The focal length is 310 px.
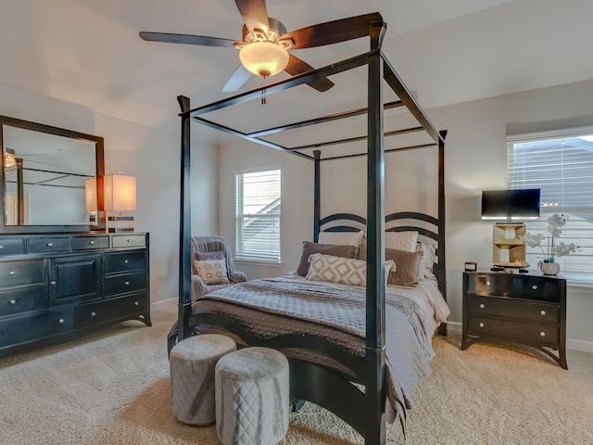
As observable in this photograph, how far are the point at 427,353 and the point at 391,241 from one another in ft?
4.53

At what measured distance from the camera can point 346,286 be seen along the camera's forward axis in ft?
8.64

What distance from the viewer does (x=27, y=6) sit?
7.77ft

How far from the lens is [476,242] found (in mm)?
3303

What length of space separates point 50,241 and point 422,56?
3.95 metres

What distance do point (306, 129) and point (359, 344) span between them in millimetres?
3473

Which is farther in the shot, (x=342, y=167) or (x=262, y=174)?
(x=262, y=174)

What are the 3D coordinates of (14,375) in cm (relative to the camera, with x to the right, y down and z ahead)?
(-226, 123, 245)

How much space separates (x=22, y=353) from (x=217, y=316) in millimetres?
2197

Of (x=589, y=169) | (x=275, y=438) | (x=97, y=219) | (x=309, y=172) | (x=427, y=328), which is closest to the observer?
(x=275, y=438)

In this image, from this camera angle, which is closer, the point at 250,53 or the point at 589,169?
the point at 250,53

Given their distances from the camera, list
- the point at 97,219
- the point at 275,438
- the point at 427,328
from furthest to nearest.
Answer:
the point at 97,219
the point at 427,328
the point at 275,438

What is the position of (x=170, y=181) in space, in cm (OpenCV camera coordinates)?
(-187, -61, 452)

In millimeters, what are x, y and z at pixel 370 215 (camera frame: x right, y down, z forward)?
(356, -34, 1478)

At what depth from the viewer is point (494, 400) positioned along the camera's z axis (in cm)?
209

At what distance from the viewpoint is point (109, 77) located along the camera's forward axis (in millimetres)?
3230

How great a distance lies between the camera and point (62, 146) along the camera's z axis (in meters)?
3.36

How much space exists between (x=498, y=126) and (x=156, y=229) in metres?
4.40

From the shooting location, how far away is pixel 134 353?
2863 mm

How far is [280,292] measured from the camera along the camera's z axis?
94.8 inches

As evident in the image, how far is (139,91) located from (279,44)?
2462 mm

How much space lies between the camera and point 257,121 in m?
4.42

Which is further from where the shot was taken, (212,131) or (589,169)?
(212,131)
